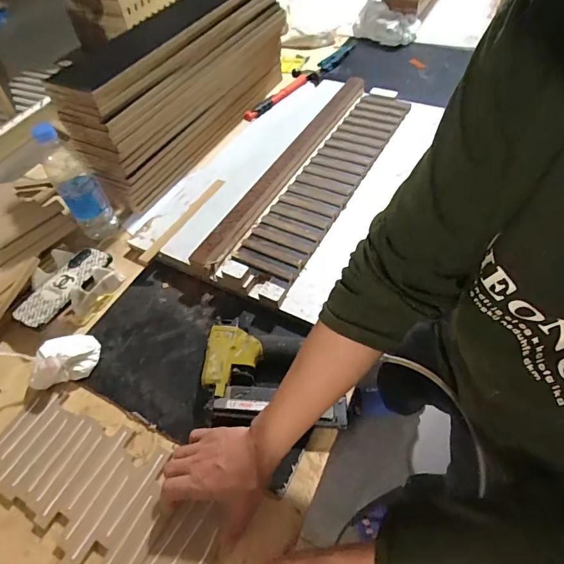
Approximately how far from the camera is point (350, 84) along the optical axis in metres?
0.928

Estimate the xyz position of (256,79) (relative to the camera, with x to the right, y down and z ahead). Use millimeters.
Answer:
(-62, -494, 966)

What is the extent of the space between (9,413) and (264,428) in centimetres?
38.2

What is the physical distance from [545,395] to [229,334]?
377mm

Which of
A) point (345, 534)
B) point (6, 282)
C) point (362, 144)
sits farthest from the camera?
point (345, 534)

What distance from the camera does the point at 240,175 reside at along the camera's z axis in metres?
0.816

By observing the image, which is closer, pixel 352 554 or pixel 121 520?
pixel 352 554

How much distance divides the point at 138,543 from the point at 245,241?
0.439m

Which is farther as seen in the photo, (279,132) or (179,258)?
(279,132)

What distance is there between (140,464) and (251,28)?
886mm

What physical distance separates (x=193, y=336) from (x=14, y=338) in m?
0.287

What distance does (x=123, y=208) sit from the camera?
2.573 ft

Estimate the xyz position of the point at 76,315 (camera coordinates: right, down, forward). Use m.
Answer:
(-0.321, 0.052, 0.619)

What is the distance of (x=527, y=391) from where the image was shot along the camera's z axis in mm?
301

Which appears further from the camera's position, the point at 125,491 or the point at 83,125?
the point at 83,125

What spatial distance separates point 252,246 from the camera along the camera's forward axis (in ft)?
2.137

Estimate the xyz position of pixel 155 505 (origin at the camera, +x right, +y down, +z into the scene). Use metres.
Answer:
(-0.147, 0.259, 0.460)

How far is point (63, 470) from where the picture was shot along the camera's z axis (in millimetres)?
493

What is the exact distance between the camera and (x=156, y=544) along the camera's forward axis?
434mm

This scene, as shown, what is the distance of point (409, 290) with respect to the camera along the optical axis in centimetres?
32.7

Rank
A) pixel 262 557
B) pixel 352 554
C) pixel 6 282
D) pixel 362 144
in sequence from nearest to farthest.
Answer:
pixel 352 554 → pixel 262 557 → pixel 6 282 → pixel 362 144

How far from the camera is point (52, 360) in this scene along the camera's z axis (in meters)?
0.542

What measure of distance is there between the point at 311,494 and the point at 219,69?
0.817m
